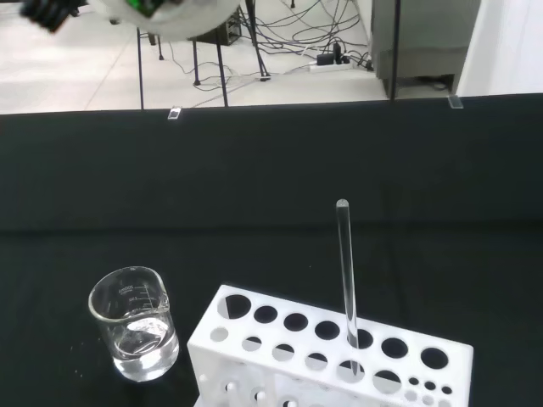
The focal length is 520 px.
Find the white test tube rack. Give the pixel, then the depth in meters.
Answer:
(322, 355), 0.453 meters

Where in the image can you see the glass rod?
(345, 272)

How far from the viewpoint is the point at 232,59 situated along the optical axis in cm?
295.2

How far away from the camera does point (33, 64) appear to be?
305.8 centimetres

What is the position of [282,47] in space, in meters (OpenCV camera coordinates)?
(0.052, -0.919, 3.032)

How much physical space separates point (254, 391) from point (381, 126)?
0.523 metres

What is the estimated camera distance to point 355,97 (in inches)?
99.23

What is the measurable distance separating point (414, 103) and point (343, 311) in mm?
491

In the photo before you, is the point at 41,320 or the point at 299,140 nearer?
the point at 41,320

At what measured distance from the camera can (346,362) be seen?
427 mm

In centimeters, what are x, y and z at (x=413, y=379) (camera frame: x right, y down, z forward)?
(11.0, 13.8, 41.1)

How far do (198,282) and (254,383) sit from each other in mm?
168

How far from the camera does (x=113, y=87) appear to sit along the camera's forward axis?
9.022ft

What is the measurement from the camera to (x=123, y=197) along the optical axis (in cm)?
75.8

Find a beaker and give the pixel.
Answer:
(132,332)

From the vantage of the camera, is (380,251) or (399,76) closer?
(380,251)

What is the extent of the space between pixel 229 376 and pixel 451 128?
1.866 feet

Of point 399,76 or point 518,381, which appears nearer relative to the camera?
point 518,381

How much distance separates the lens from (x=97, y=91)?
2.726 m

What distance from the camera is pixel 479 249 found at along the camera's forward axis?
632 millimetres
